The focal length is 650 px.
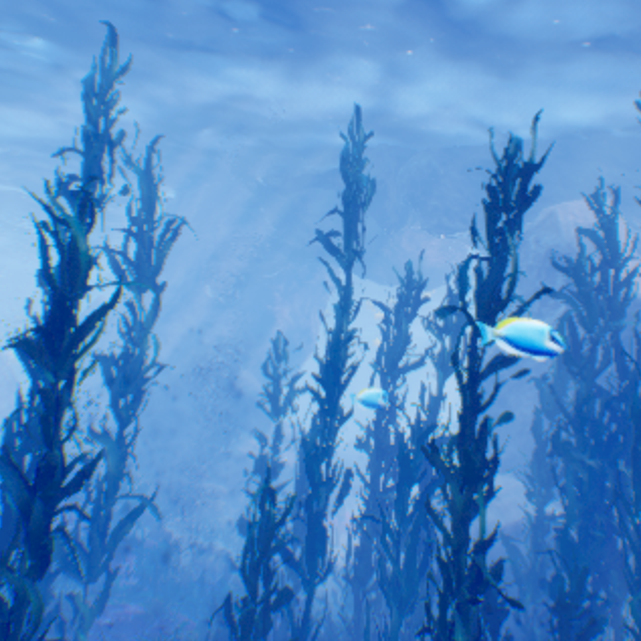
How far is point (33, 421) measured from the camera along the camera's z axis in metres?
7.50

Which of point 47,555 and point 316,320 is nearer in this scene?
point 47,555

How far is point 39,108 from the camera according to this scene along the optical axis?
21.6 meters

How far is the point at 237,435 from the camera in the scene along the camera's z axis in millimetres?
25314

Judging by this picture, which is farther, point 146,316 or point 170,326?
point 170,326

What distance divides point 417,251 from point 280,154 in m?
6.26

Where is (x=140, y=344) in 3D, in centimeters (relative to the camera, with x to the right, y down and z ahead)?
(-248, 26, 954)

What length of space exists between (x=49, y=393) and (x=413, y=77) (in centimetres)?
1330

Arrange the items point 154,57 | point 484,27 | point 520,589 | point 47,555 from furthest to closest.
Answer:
point 154,57
point 484,27
point 520,589
point 47,555

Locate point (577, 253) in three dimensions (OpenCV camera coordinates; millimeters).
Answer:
(3481, -930, 8366)

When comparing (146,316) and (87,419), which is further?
(87,419)

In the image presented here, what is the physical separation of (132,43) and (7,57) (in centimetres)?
439

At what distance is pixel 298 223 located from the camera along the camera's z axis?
24.1 metres

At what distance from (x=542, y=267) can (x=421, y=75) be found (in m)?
5.71

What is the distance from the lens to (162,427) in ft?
88.4

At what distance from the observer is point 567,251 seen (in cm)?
1450

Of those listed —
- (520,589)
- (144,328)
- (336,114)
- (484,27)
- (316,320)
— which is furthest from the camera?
(316,320)

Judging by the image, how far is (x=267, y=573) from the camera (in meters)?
6.77

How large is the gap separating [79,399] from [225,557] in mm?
14951

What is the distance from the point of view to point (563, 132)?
17.5 meters

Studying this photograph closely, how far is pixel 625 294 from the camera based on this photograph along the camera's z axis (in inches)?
330

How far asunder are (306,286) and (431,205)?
9.88 m

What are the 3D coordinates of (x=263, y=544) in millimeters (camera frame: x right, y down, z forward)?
(-490, 2065, 6554)
